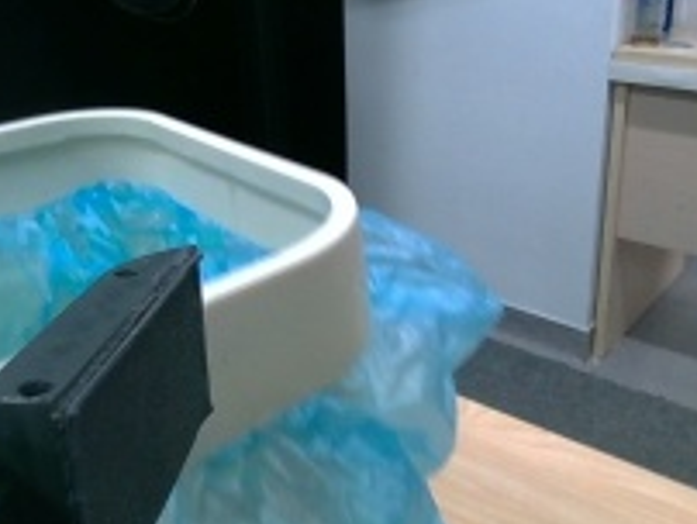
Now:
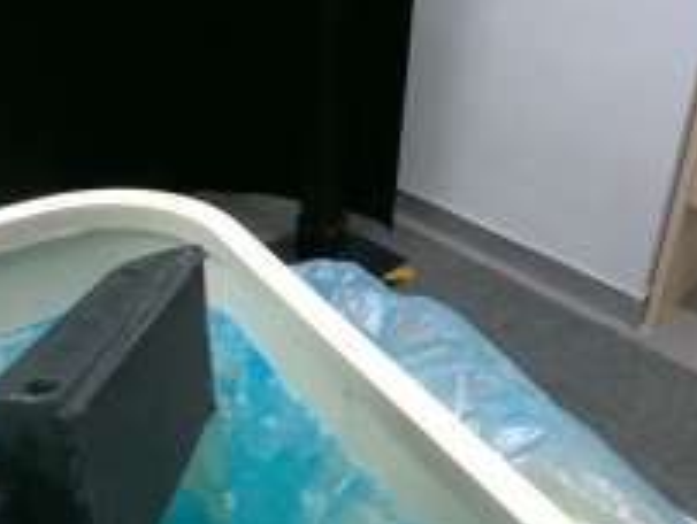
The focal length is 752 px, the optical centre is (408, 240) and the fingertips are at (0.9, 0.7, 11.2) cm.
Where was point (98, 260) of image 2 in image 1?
[83, 166]
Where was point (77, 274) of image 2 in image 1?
[62, 171]
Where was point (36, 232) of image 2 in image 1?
[29, 138]
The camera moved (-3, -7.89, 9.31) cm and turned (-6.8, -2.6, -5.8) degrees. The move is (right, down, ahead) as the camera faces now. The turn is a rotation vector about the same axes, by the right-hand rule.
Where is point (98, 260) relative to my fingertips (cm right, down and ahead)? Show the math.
Same point in image 1: (83, 166)
Lens distortion: small
Without the rotation = (83, 166) rotated by (6.8, 2.6, 5.8) degrees = (130, 46)
Shift in y = 46 - 260 = -214 px
Pixels from centre = 46 - 240 = -194 px
Depth = (focal length * move down - pixels from centre * move ahead) / shift = (752 * (-7.89) - (-194) * 9.31) / (-214) = (-5933.28 - (-1806.14)) / (-214) = -4127.14 / (-214) = 19.3 cm
Right of the camera = (x - centre x) * depth / focal length = (98 - 408) * 19.3 / 752 = -8.0 cm
Down from the camera = (y - centre y) * depth / focal length = (260 - 240) * 19.3 / 752 = 0.5 cm
From the fingertips = (right, down, depth) - fingertips = (-8.0, 0.5, 19.3) - (0.9, 0.7, 11.2) = (-8.9, -0.2, 8.1) cm
Between the fingers? no
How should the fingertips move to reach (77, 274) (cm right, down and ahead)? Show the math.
Same point in image 1: (62, 171)
Lens distortion: small
Without the rotation = (62, 171) rotated by (6.8, 2.6, 5.8) degrees = (109, 49)
Shift in y = 49 - 274 = -225 px
Pixels from centre = 49 - 240 = -191 px
Depth = (focal length * move down - pixels from centre * move ahead) / shift = (752 * (-7.89) - (-191) * 9.31) / (-225) = (-5933.28 - (-1778.21)) / (-225) = -4155.07 / (-225) = 18.5 cm
Right of the camera = (x - centre x) * depth / focal length = (77 - 408) * 18.5 / 752 = -8.1 cm
Down from the camera = (y - centre y) * depth / focal length = (274 - 240) * 18.5 / 752 = 0.8 cm
From the fingertips = (right, down, depth) - fingertips = (-8.1, 0.8, 18.5) - (0.9, 0.7, 11.2) = (-9.0, 0.1, 7.3) cm
Between the fingers? no
